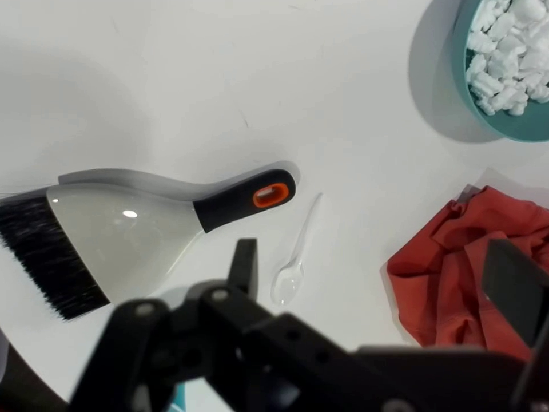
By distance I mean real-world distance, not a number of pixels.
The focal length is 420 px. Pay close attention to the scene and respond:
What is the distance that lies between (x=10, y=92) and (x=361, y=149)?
12.92 inches

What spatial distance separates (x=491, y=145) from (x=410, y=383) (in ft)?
1.452

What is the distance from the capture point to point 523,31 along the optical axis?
0.389 metres

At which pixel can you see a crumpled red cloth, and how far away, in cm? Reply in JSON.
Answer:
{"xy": [454, 268], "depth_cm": 48.1}

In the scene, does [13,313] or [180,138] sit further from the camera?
[13,313]

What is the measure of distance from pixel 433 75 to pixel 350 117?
0.093m

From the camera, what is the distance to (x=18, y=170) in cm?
39.8

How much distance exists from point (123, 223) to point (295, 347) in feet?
1.136

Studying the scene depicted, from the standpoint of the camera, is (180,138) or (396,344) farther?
(396,344)

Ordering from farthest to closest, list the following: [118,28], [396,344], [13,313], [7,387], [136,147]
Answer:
1. [7,387]
2. [396,344]
3. [13,313]
4. [136,147]
5. [118,28]

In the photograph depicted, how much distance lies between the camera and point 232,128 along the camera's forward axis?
1.355 feet

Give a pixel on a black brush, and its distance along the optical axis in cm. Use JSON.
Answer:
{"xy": [122, 234], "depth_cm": 40.4}

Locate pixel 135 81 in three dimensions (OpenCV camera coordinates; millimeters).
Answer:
(-124, -112, 383)

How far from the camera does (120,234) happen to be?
0.404 meters

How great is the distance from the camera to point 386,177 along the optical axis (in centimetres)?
46.0

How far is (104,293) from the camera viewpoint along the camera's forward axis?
43.0 cm

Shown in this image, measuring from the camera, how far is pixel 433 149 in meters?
0.451

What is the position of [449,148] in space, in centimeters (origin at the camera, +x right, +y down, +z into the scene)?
(19.2, -6.3, 45.3)

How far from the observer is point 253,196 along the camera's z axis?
410 mm
